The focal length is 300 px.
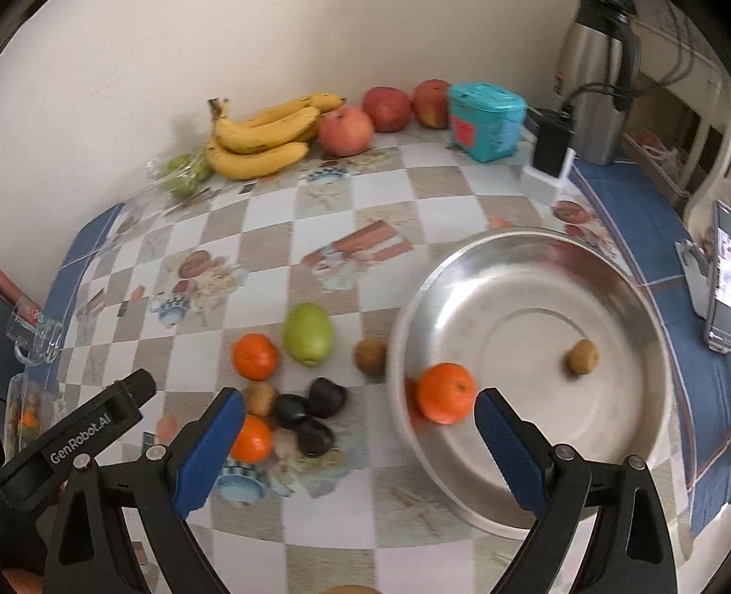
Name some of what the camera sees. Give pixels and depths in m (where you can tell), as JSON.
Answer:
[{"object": "phone", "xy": [726, 282]}, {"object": "teal box", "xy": [486, 115], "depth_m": 0.265}, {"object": "kiwi", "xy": [581, 357], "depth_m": 0.172}, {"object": "kettle", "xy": [599, 70]}, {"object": "green mango", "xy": [307, 334], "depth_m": 0.204}, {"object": "steel bowl", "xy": [623, 286]}]

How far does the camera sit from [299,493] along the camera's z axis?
17.4cm

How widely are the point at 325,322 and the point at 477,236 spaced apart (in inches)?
5.47

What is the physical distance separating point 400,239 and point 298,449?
204 millimetres

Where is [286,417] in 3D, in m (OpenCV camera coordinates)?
(-0.056, 0.085, 0.190)

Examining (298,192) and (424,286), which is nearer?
(424,286)

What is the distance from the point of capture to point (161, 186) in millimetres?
364

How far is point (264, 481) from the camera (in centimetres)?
18.1

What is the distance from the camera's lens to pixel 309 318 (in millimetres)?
211

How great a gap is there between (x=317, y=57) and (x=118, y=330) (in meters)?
0.50

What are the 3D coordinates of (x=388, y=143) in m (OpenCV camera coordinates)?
(0.033, -0.215, 0.374)

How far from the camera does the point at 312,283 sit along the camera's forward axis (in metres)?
0.27

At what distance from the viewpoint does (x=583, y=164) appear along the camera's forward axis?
0.31 m

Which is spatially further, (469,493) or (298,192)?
(298,192)

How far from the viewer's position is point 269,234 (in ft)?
1.02

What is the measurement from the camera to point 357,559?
142 millimetres

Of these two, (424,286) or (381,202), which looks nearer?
(424,286)

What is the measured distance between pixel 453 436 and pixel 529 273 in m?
0.15
